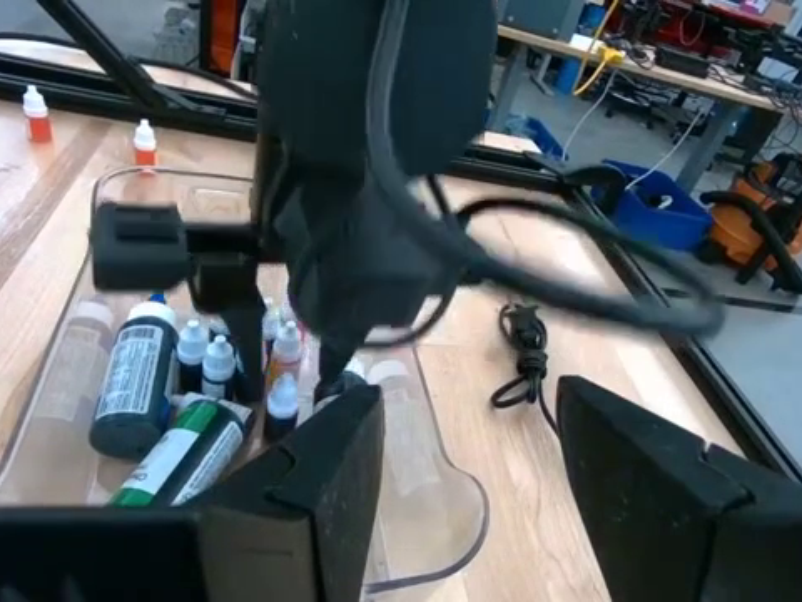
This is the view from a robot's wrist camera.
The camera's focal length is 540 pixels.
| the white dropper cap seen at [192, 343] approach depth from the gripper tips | 7.3 inches |
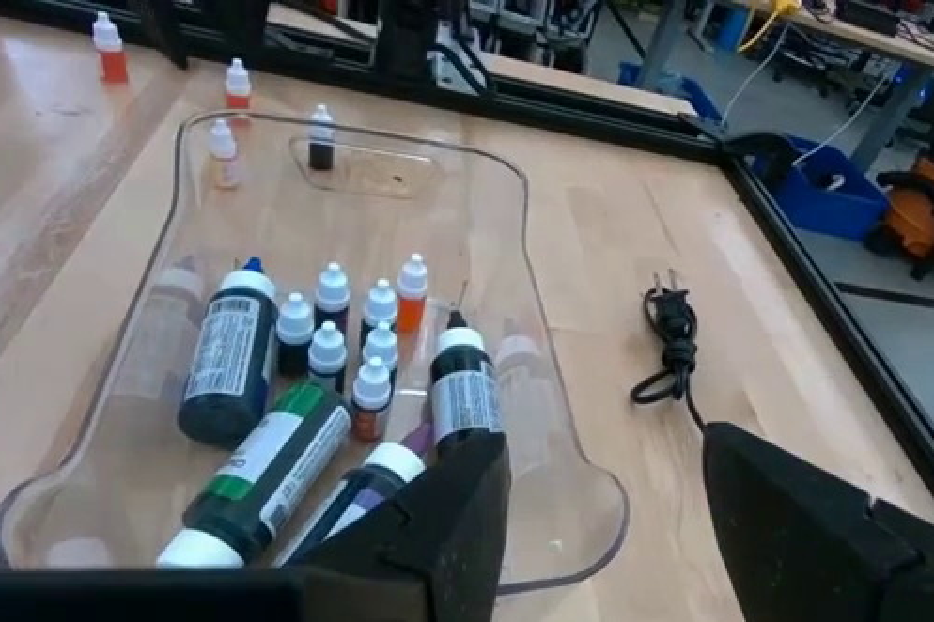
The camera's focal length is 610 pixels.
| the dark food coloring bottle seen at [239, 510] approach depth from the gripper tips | 3.8 inches |
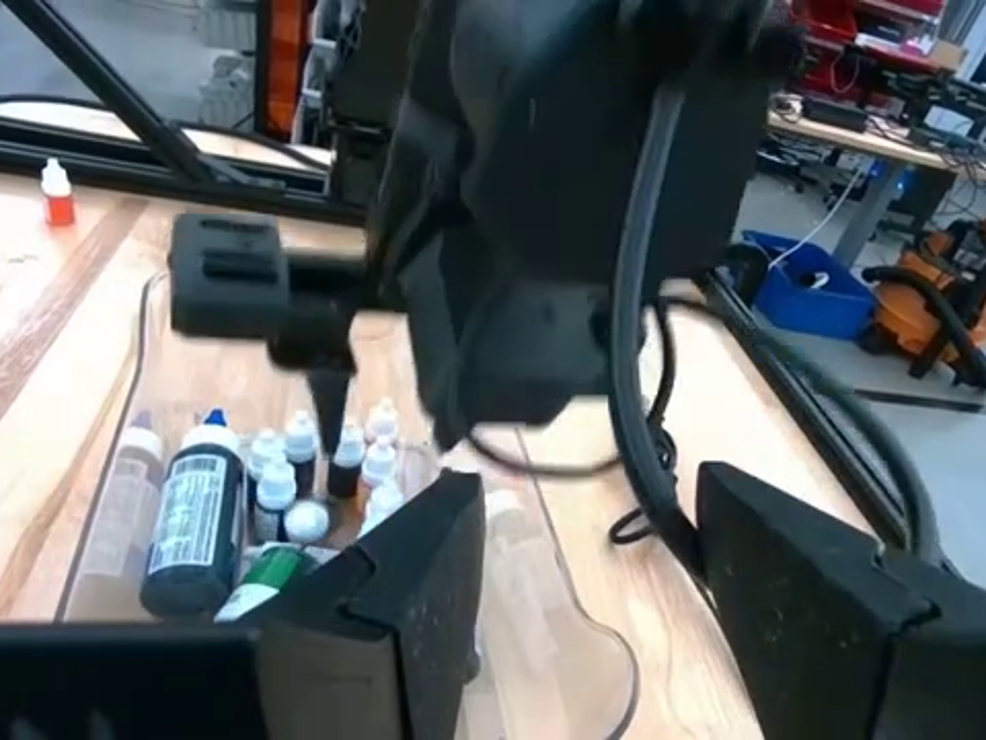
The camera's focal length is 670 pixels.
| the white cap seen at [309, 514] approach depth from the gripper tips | 6.7 inches |
